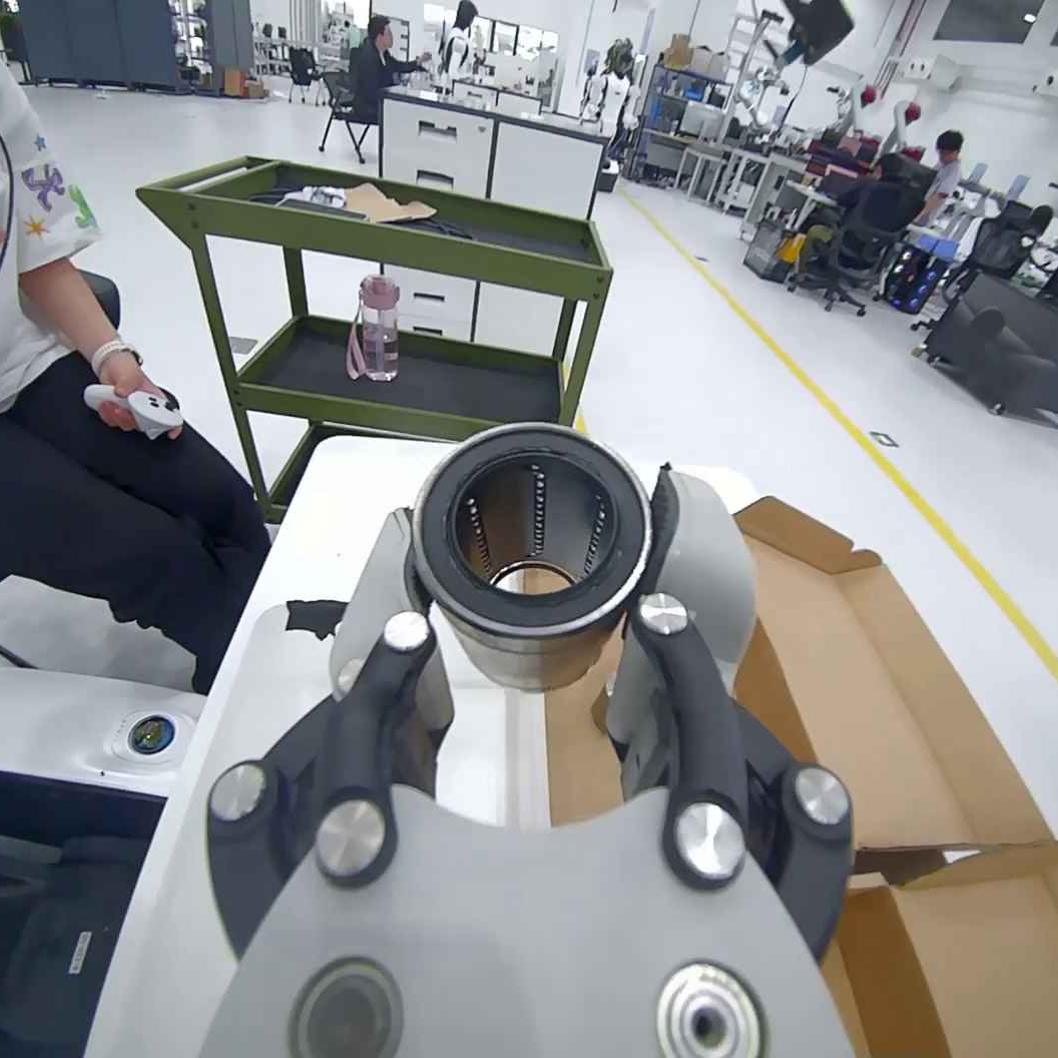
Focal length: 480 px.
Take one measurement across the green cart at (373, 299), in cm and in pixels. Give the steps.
True size ≈ 73.1 cm
Opposite edges: (215, 351), (594, 228)
Apparent size = √((594 - 215)² + (351 - 228)²) = 398 px
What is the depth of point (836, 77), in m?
4.632
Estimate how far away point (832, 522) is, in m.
1.604
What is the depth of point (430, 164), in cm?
136.0
